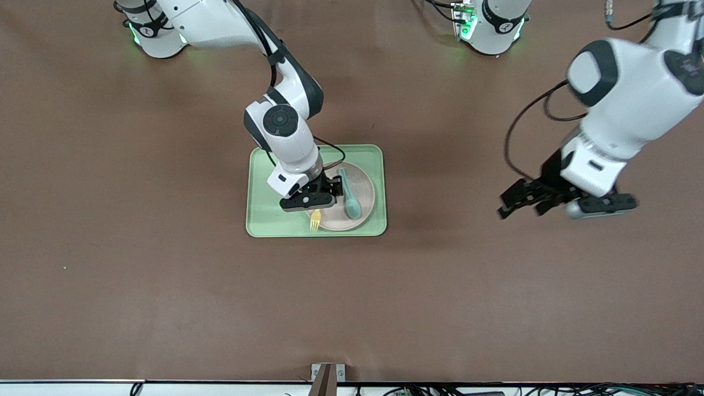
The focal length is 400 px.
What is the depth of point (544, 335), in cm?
98.9
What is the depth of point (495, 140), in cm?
118.0
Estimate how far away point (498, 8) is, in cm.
113.7
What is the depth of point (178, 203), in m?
1.128
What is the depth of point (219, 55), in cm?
130.6
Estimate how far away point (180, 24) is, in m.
0.712
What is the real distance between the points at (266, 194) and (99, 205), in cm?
47.3
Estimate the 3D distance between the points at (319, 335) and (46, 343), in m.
0.683
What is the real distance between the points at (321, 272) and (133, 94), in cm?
80.5
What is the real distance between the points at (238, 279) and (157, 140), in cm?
49.2
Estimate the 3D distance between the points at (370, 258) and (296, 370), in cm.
32.9
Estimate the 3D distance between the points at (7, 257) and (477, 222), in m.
1.272
